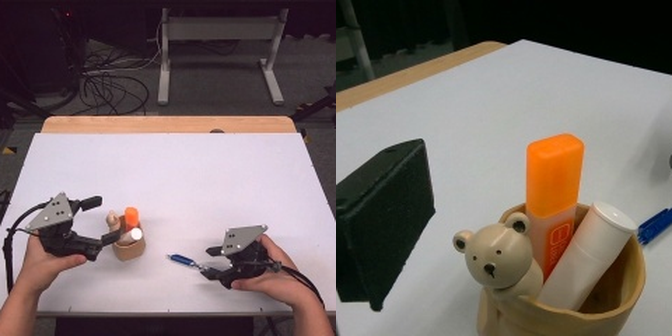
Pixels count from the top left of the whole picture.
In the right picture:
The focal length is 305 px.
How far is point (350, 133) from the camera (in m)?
0.35
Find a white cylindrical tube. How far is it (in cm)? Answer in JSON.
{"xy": [587, 255], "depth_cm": 14.7}
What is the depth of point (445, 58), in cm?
60.4
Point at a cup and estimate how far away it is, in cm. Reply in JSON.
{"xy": [608, 294], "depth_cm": 17.6}
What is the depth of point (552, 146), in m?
0.14
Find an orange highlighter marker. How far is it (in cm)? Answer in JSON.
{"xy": [555, 189], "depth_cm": 14.1}
